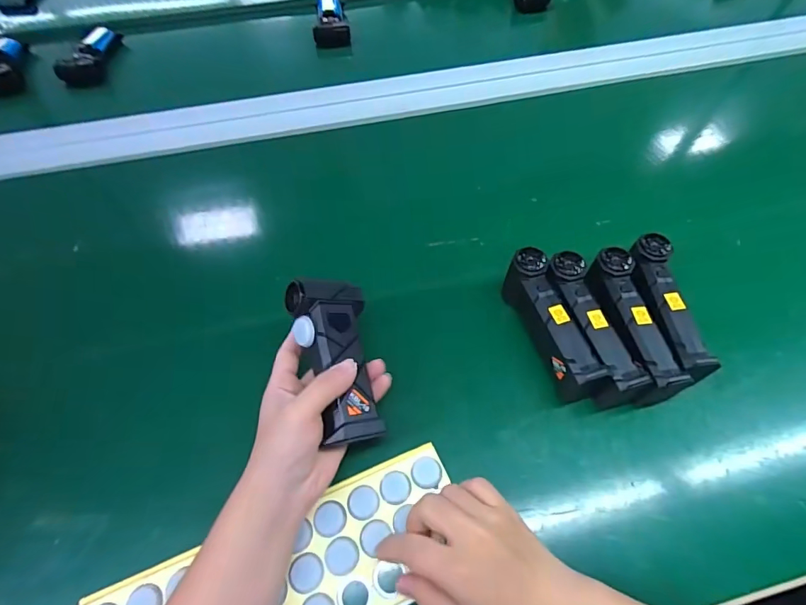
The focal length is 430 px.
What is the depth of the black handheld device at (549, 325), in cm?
43.8
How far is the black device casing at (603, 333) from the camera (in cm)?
43.4
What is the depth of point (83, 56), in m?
0.782
